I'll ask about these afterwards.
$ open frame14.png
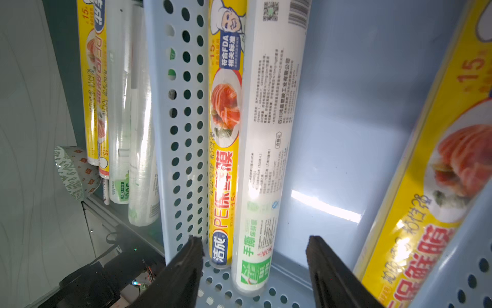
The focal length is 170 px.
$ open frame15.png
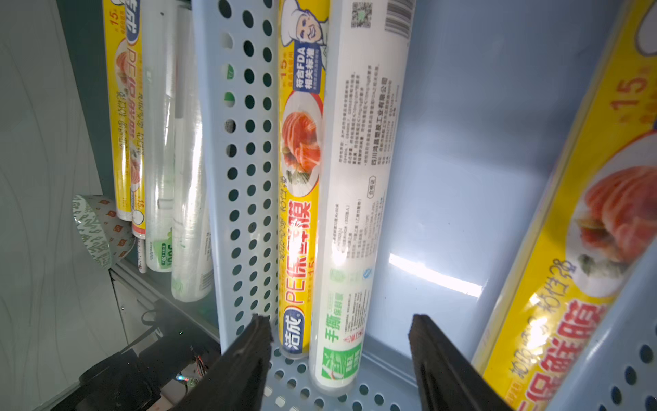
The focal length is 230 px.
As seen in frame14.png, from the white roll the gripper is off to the right.
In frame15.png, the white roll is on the left.
